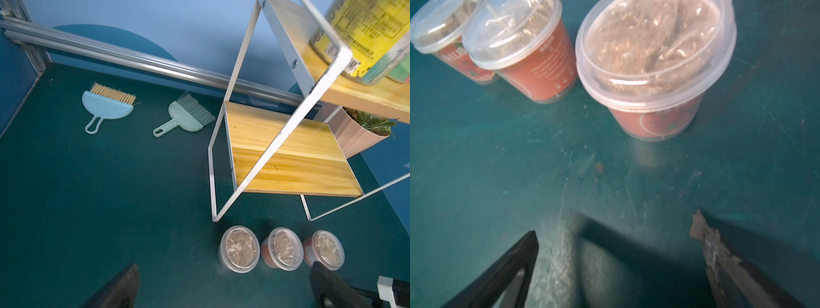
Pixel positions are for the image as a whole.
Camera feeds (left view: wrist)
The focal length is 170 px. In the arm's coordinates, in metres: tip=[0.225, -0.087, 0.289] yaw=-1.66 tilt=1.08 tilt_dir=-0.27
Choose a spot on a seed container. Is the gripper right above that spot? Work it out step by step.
Seed container: pixel (368, 32)
Where the gripper would land: (177, 280)
Gap right in the image ≈ 0.092 m
Gap up in the image ≈ 0.144 m
Image right, in the arm's axes = (cos(yaw), sin(yaw)) = (cos(-1.66), sin(-1.66)) = (-0.089, -0.996)
Image up, in the arm's axes = (-sin(yaw), cos(yaw)) = (0.996, -0.089)
Move = gap right · image right + gap up · image up = 0.092 · (-0.089, -0.996) + 0.144 · (0.996, -0.089) = (0.135, -0.104) m
Goal = tip + move = (0.225, -0.087) + (0.135, -0.104) = (0.360, -0.191) m
Distance to move = √(0.135² + (-0.104)²) = 0.170 m
Lined up (within 0.02 m)? 0.170 ≥ 0.02, so no
